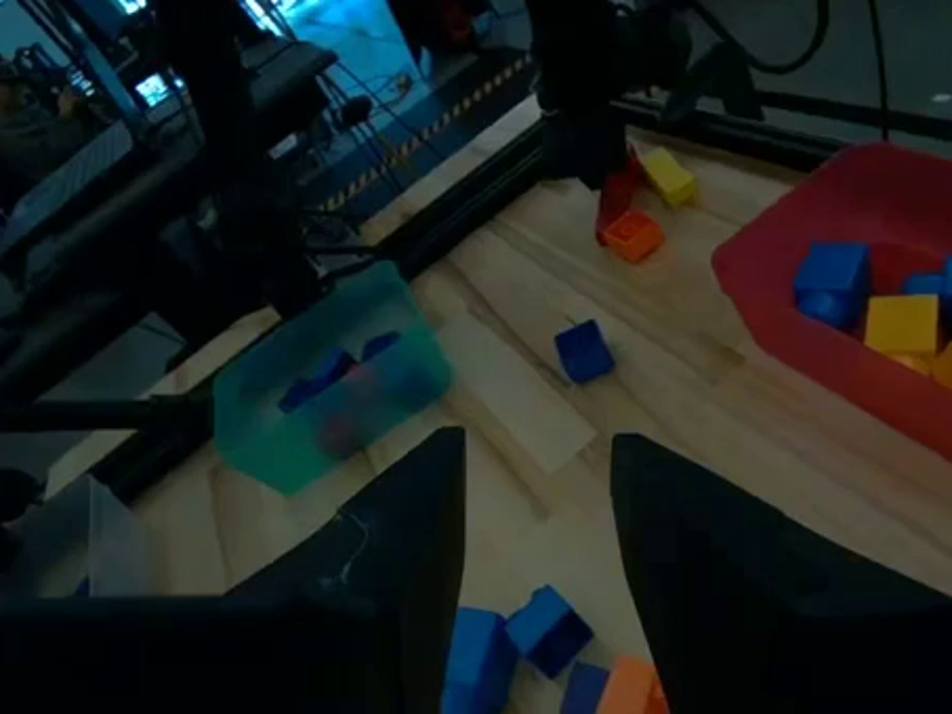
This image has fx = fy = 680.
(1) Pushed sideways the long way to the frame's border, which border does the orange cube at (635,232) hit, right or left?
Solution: left
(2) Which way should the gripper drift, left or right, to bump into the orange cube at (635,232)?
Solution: right
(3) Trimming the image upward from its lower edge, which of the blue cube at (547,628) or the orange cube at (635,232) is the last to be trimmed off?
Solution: the orange cube
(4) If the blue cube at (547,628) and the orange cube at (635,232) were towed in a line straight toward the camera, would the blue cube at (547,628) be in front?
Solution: yes
